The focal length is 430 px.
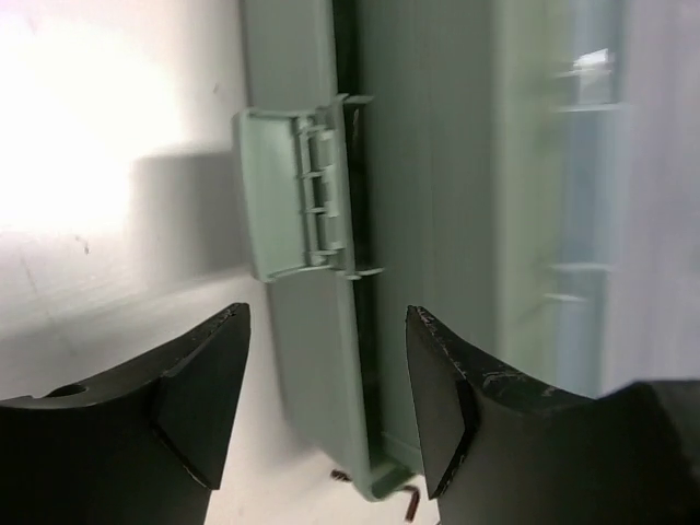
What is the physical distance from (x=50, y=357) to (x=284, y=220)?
162 millimetres

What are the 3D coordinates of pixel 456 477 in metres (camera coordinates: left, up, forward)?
(-0.022, -0.041, 0.083)

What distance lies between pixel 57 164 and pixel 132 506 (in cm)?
23.9

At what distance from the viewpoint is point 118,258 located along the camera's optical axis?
10.71 inches

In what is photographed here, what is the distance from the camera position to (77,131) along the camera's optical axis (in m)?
0.25

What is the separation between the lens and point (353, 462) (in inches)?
10.90

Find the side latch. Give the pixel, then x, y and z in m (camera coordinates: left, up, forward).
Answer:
(290,197), at (0.030, 0.040, 0.248)

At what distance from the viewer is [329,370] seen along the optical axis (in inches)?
11.15

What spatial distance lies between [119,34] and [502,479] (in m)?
0.31

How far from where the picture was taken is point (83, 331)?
0.864 ft

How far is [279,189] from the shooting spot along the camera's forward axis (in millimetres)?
243

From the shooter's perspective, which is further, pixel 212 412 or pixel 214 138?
pixel 214 138

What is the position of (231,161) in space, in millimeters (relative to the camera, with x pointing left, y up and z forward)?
(81, 78, 316)

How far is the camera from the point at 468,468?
7.6cm

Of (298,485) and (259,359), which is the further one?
(298,485)

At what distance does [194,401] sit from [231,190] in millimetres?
244

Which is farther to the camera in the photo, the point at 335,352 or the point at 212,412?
the point at 335,352

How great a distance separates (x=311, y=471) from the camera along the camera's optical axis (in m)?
0.40
